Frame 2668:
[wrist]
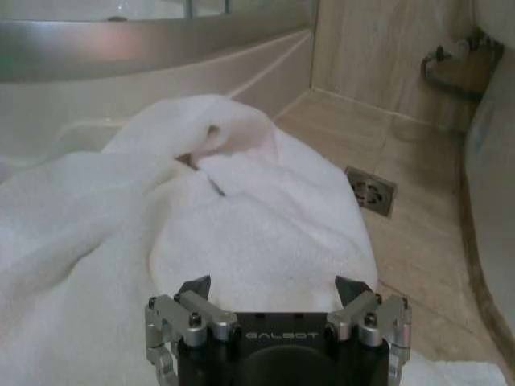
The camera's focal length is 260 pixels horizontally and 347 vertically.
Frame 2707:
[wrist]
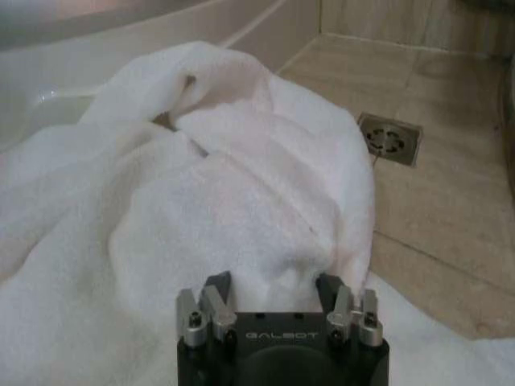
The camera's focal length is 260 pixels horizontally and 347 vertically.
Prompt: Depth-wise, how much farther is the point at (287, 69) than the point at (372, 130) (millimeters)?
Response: approximately 194 millimeters

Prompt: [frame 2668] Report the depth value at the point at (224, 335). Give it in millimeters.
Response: approximately 135 millimeters

